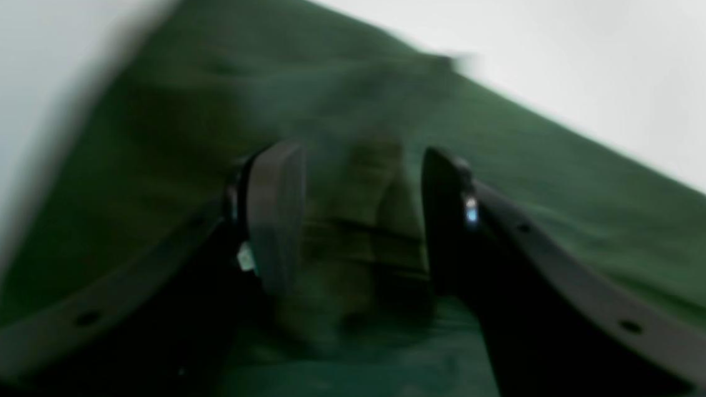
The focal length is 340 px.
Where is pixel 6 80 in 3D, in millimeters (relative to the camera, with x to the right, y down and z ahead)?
(-169, -57, 167)

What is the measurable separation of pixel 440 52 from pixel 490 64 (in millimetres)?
30

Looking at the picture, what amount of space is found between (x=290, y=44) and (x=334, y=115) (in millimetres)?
41

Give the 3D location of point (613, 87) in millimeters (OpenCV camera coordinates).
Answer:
(150, -64, 194)

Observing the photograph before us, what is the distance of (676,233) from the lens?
179mm

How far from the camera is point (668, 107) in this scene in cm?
19.8

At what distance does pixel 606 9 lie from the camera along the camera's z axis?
7.62 inches

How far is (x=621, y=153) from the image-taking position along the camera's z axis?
190 millimetres

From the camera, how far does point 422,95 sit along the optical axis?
168 mm

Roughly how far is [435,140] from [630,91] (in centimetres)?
12.9

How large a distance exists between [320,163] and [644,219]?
17.1cm

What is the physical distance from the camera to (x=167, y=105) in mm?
153

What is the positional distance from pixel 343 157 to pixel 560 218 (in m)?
0.113

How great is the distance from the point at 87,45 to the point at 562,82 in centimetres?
25.1

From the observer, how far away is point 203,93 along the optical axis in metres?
0.153

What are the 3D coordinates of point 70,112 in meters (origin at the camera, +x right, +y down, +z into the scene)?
(-0.134, -0.041, 0.164)

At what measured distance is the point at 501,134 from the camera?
17.1cm

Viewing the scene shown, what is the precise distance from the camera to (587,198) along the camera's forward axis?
0.172 meters
